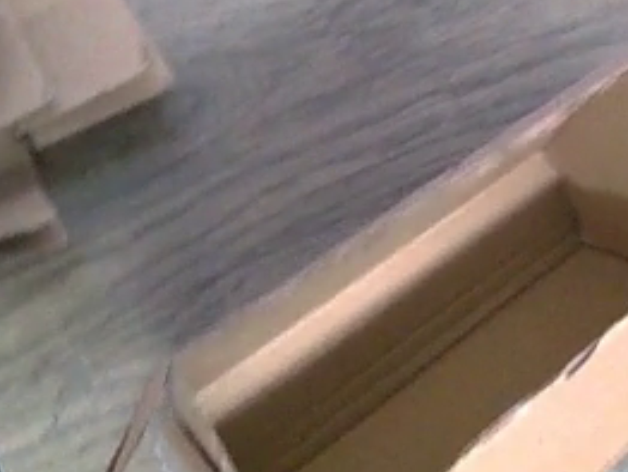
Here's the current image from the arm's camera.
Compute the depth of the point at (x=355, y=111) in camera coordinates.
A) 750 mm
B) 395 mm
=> B
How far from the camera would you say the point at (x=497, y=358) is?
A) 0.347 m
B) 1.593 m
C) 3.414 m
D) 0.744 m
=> A
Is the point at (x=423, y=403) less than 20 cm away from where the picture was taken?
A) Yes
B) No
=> B
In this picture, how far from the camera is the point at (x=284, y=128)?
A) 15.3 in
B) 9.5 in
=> A
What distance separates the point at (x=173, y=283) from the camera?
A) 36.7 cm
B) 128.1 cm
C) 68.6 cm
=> A
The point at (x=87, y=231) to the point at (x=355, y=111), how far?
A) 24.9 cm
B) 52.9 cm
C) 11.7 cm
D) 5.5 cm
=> C
